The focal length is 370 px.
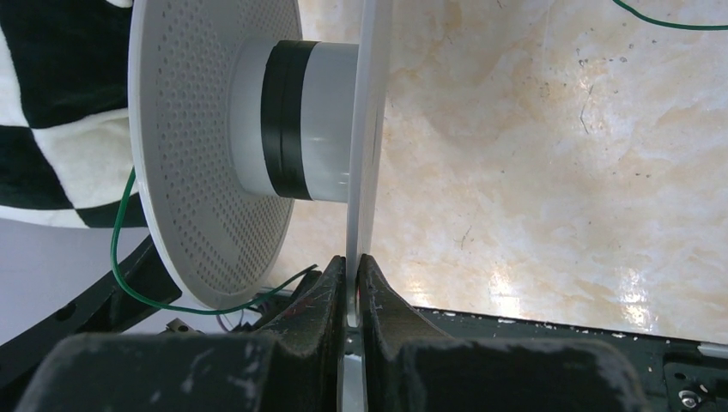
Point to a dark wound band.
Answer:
(283, 129)

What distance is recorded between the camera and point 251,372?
3.1 centimetres

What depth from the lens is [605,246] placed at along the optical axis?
27.4cm

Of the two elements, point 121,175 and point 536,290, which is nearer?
point 536,290

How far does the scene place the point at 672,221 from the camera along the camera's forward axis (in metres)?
0.240

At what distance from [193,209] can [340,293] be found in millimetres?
68

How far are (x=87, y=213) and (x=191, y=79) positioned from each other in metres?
0.546

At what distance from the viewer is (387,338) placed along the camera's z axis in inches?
2.69

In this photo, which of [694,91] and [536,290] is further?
[536,290]

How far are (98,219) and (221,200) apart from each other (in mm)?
542

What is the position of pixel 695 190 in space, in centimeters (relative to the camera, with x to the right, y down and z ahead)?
(20.3, -1.1, 22.4)

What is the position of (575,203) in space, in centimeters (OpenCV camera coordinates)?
(15.5, -0.3, 27.1)

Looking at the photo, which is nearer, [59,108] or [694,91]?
[694,91]

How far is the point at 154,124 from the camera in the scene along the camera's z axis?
114 mm

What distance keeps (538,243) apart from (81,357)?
0.321 meters

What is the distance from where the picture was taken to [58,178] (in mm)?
477

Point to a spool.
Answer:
(206, 129)

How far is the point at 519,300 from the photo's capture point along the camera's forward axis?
34.8 centimetres

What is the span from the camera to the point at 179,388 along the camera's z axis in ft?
0.099
